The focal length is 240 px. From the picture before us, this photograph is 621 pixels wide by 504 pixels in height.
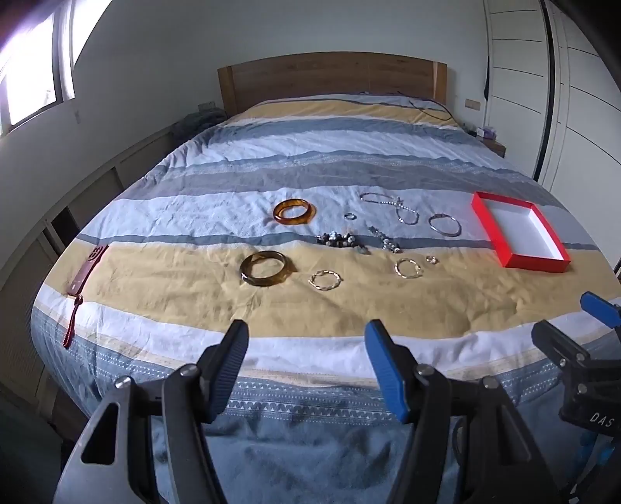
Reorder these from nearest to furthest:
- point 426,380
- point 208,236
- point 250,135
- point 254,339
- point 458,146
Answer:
point 426,380 < point 254,339 < point 208,236 < point 458,146 < point 250,135

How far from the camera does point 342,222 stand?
1.403 feet

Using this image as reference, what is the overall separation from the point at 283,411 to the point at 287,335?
0.320 ft

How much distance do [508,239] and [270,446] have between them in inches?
21.44

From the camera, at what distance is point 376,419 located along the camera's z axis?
0.187 metres

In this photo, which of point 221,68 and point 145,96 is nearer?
point 145,96

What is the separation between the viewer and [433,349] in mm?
237

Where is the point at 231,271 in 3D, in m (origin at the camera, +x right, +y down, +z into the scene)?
(-0.119, 0.017, 0.362)

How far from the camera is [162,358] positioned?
0.251 meters

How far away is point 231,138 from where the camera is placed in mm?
1068

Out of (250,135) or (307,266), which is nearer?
(307,266)

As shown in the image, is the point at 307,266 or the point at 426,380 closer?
the point at 426,380

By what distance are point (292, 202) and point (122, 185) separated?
1.453 metres

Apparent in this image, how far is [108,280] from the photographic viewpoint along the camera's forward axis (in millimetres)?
351

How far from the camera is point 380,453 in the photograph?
0.515ft

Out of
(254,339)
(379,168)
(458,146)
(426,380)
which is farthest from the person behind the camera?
(458,146)

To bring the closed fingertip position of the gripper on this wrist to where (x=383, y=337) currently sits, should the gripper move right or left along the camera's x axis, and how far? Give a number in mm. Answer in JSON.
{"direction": "right", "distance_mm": 33}

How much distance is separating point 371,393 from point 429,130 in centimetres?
131.8

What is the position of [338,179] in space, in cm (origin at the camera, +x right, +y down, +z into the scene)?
(7.6, -20.0, 55.9)

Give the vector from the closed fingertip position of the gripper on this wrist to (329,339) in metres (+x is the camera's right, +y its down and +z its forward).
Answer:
(0.026, 0.055, 0.132)

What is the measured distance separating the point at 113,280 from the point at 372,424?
48.9cm

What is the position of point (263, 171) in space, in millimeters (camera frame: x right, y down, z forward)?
(-128, -262, 651)

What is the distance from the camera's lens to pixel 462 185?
20.49 inches

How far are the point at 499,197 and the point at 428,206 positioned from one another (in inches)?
7.90

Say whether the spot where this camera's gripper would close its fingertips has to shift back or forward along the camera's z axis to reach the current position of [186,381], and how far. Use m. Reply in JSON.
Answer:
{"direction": "back", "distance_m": 0.066}

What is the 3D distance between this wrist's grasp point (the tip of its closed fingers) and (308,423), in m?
0.131

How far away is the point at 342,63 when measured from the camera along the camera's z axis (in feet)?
4.395
